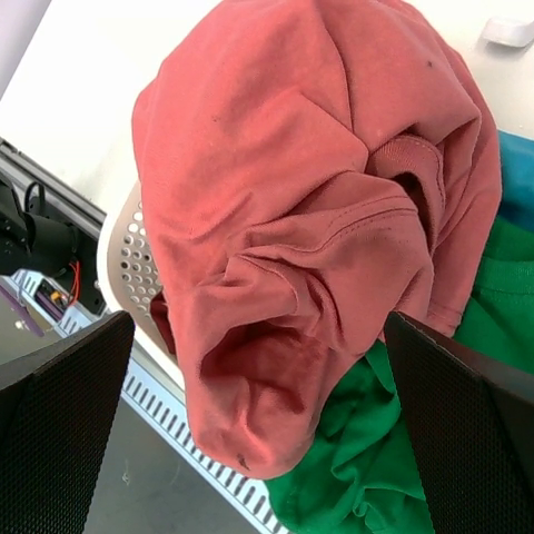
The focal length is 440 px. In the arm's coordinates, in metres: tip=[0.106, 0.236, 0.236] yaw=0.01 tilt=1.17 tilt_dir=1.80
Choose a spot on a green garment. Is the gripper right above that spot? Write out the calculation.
Green garment: at (355, 484)
Where the gripper would land: (324, 333)
Error right in the picture ≈ -0.007 m, after correcting for the viewing angle (in raw pixels, the point is right of the landing spot)
Error up in the picture ≈ -0.079 m
Picture right, in the arm's axes = (cos(yaw), sin(yaw)) = (cos(0.01), sin(0.01)) = (1.000, 0.010)
Picture up, in the arm's axes = (-sin(yaw), cos(yaw)) = (-0.010, 1.000)
Move = error right * picture right + error up * picture up = -0.007 * (1.000, 0.010) + (-0.079) * (-0.010, 1.000) = (-0.006, -0.079) m
Target = tip + move = (0.106, 0.236) + (-0.006, -0.079) = (0.100, 0.157) m
Distance to move = sqrt((-0.006)^2 + (-0.079)^2) = 0.079 m
Lined up (within 0.02 m)? 0.079 >= 0.02, so no
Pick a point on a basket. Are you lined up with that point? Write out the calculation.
Basket: at (128, 277)
Where the gripper would land: (324, 333)
Error right in the picture ≈ -0.217 m
Error up in the picture ≈ 0.066 m
Picture right, in the arm's axes = (cos(yaw), sin(yaw)) = (cos(0.01), sin(0.01)) = (1.000, 0.010)
Picture up, in the arm's axes = (-sin(yaw), cos(yaw)) = (-0.010, 1.000)
Move = error right * picture right + error up * picture up = -0.217 * (1.000, 0.010) + 0.066 * (-0.010, 1.000) = (-0.218, 0.064) m
Target = tip + move = (0.106, 0.236) + (-0.218, 0.064) = (-0.112, 0.300) m
Distance to move = sqrt((-0.218)^2 + 0.064^2) = 0.227 m
Lined up (within 0.02 m)? 0.227 >= 0.02, so no
